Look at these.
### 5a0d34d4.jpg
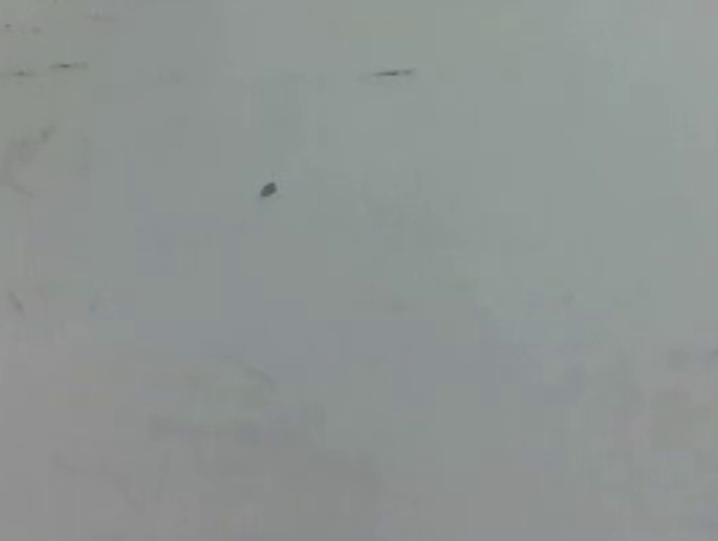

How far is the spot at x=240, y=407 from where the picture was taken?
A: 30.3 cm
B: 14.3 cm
A
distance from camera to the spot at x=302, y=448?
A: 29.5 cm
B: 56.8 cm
A
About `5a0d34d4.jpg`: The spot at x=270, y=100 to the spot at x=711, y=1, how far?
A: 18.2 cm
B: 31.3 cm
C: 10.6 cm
C
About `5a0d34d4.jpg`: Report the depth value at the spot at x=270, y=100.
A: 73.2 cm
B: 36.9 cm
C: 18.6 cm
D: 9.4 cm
B
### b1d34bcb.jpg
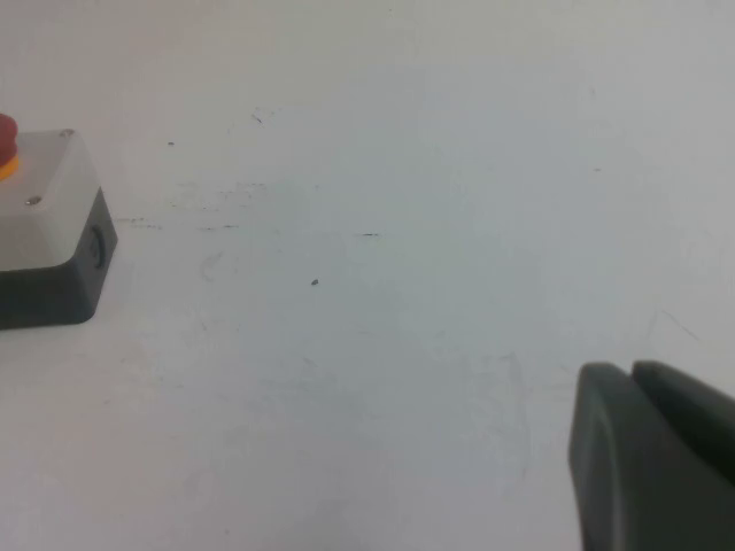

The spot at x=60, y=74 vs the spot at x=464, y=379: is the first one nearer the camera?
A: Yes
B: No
B
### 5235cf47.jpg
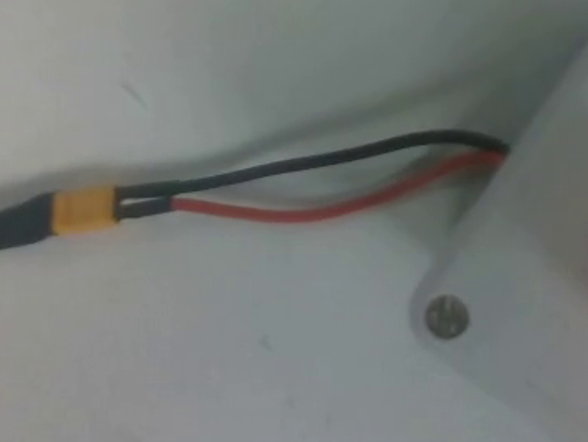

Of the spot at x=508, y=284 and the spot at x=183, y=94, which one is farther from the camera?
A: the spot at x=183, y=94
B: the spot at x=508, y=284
A
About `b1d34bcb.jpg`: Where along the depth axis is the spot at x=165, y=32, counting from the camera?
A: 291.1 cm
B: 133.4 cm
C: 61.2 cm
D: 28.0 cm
C
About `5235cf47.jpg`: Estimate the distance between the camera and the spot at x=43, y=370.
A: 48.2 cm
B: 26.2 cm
B
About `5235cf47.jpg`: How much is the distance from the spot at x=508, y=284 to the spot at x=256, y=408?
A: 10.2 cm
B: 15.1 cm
A
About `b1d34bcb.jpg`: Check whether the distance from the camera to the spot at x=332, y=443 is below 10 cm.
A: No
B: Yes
A
